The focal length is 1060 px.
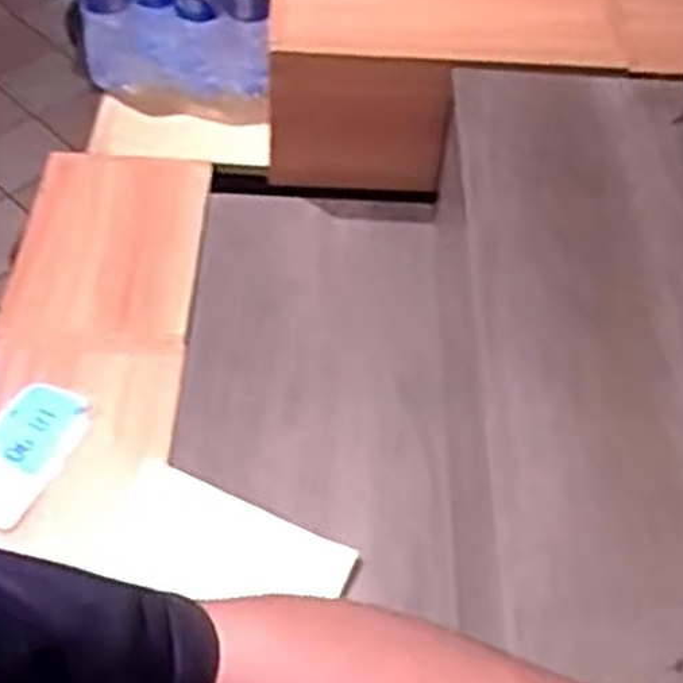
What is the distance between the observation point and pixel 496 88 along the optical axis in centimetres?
106.8

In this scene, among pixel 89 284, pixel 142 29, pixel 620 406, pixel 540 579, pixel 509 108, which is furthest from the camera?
pixel 142 29

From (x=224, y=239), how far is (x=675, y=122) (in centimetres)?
52.6

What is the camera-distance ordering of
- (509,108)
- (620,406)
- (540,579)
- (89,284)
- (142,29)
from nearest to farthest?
(540,579) → (620,406) → (509,108) → (89,284) → (142,29)

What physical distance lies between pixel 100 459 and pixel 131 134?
1.648 ft

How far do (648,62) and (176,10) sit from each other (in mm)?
584

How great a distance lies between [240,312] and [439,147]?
31.3 centimetres

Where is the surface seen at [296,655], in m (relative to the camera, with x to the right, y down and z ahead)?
(-0.016, 0.111, 0.386)

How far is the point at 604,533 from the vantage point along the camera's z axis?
2.569 feet

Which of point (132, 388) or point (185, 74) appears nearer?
point (132, 388)

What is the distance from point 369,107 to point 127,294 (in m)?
0.356

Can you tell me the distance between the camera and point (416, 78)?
3.875 ft

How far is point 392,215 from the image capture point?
1263mm

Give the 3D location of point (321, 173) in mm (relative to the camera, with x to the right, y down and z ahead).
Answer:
(-25, -210, 1319)

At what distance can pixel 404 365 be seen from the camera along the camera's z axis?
1088mm

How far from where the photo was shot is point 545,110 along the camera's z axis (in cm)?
105.5

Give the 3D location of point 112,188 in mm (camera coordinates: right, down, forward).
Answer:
(-277, -185, 1280)

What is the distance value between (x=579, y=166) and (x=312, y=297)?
340mm

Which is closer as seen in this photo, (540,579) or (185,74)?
(540,579)

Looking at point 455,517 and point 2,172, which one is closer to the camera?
point 455,517

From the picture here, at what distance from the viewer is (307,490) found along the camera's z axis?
1009 mm

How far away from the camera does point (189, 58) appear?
140.8 centimetres

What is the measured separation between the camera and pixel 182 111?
1.429 m
